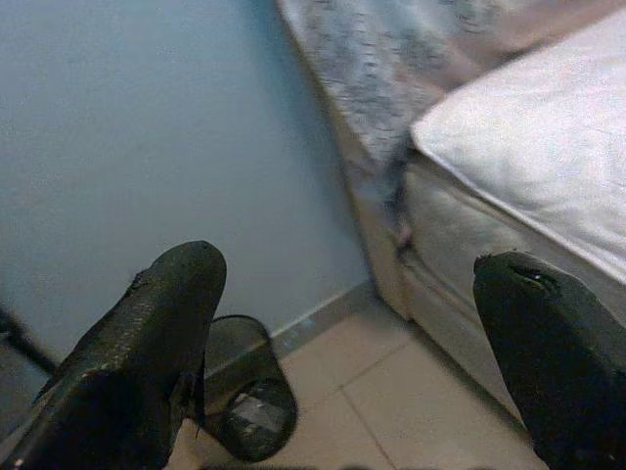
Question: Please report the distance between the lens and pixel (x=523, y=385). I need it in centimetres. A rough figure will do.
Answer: 8

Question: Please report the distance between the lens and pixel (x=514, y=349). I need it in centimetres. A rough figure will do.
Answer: 8

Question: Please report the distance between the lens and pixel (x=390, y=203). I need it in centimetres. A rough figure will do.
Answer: 71

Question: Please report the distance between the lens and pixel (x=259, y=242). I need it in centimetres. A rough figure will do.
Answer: 85

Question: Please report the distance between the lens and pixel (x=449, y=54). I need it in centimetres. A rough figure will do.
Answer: 66

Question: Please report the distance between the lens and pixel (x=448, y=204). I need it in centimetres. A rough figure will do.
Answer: 60

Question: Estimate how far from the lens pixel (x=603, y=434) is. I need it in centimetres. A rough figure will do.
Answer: 6

